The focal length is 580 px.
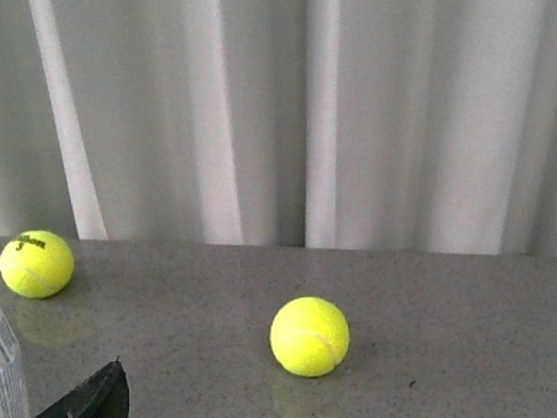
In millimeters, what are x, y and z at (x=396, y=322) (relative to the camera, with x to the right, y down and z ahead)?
(118, 113, 564)

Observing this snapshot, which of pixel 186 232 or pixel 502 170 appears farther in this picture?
pixel 186 232

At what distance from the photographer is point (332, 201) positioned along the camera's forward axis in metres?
0.672

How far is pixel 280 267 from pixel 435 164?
21.5cm

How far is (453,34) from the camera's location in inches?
23.40

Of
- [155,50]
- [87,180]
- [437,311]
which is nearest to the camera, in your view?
[437,311]

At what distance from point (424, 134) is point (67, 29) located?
1.271ft

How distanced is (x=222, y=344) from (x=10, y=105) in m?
0.373

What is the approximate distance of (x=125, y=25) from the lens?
0.612 metres

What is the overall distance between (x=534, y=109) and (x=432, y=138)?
112 millimetres

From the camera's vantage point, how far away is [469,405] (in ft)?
1.506

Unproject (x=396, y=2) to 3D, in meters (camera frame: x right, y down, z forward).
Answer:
(0.118, -0.204, 0.581)

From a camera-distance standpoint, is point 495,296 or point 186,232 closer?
point 495,296

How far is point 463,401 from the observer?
46.3 centimetres

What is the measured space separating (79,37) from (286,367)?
0.383 metres

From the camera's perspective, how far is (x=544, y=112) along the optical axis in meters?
0.630

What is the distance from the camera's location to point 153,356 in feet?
1.715

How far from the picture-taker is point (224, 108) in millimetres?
617

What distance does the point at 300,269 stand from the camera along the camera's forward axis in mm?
662

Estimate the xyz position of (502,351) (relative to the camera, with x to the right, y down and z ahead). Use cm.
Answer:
(21.0, 13.4, 52.1)

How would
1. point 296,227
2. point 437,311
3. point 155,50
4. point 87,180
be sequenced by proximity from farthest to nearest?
point 296,227 > point 87,180 > point 155,50 > point 437,311

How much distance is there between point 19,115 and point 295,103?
1.031 ft

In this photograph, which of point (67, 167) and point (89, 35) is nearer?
point (89, 35)
